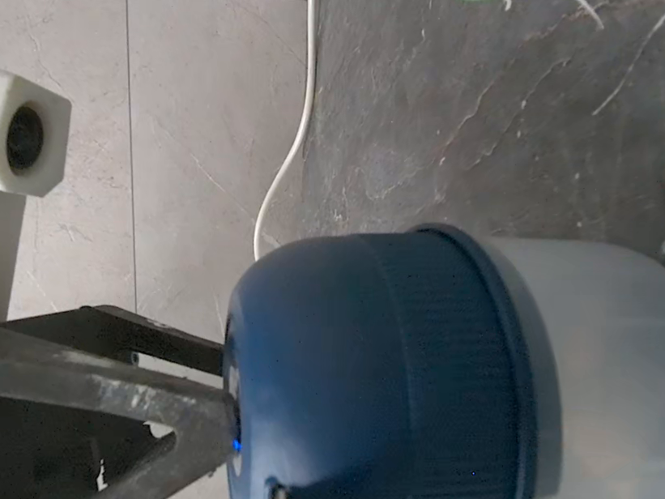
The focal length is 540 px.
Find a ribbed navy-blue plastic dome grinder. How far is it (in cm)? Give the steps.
Location: (377, 368)
Edges: (238, 419), (533, 409)
Size in pixels = √((533 - 238)² + (419 - 409)²) = 295 px
Real size ≈ 6.2 cm
Depth = focal length × real size / size in pixels = 540 × 6.2 / 295 = 11.3 cm
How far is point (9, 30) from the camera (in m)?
0.550
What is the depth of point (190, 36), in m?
0.585
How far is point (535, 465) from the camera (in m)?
0.113
